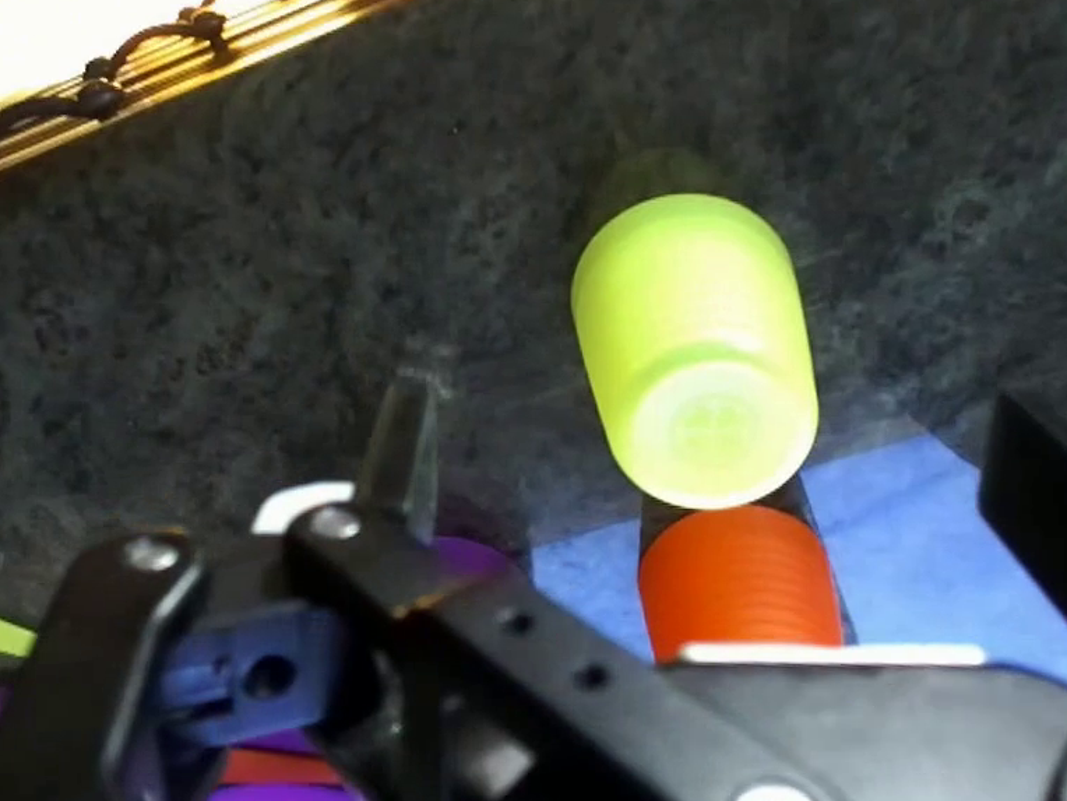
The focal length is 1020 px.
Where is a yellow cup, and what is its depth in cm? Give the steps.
Pixel: (689, 305)
Opposite edges: (588, 376), (805, 326)
Size in pixels = √((805 − 588)² + (376 − 326)²) = 223 px
True size ≈ 6.3 cm
Distance = focal length × true size / size in pixels = 1020 × 6.3 / 223 = 28.8 cm
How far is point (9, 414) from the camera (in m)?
0.383
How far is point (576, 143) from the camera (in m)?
0.328
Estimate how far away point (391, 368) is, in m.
0.368
